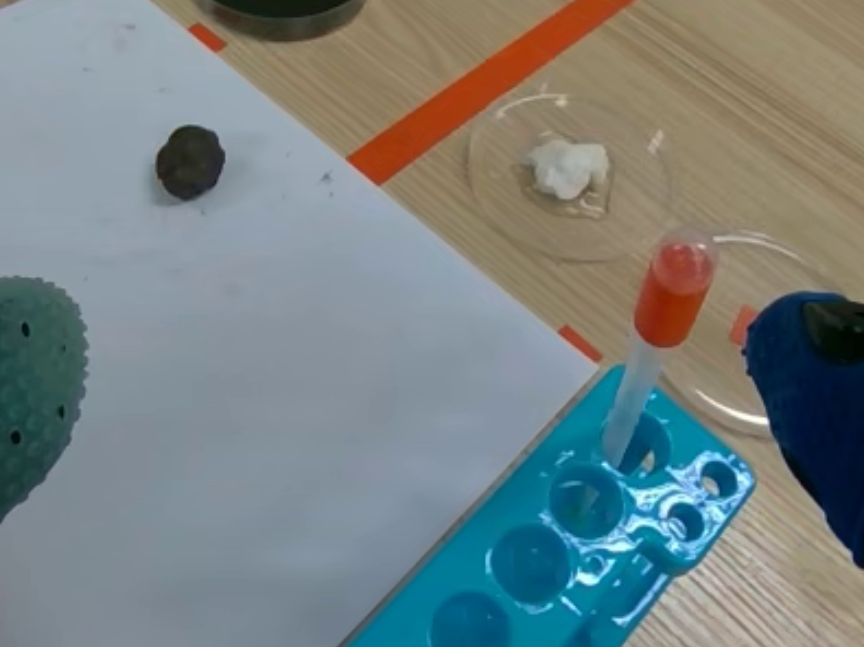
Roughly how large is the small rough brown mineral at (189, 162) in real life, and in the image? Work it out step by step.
Physical size ≈ 2.8 cm
Edges: (165, 187), (216, 136)
Apparent size = √((216 - 165)² + (187 - 136)²) = 72 px
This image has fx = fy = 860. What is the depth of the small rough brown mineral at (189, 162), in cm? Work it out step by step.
Depth = focal length · physical size / apparent size = 860 · 2.8 / 72 = 33.4 cm
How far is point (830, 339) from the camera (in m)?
0.097
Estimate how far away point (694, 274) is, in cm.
19.2
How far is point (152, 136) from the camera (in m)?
0.346
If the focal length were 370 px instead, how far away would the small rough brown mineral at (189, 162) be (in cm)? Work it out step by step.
Depth = focal length · physical size / apparent size = 370 · 2.8 / 72 = 14.4 cm
